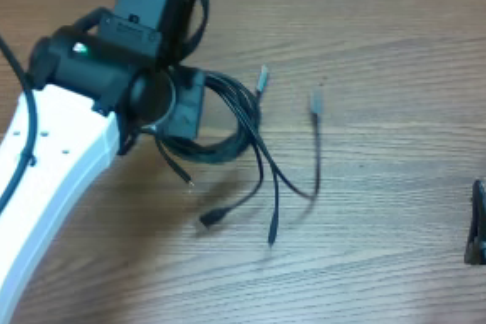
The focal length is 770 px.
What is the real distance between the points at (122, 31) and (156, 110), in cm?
6.6
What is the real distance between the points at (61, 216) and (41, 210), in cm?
3.5
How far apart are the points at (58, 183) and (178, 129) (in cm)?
23.6
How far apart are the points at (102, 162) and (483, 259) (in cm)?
37.7
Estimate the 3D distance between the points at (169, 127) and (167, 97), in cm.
5.9
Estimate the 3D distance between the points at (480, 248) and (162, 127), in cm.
30.7
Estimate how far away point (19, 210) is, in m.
0.458
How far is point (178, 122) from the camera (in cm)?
70.0
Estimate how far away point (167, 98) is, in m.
0.648
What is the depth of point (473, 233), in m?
0.748
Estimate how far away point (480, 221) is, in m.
0.712
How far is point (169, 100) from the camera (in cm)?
65.7
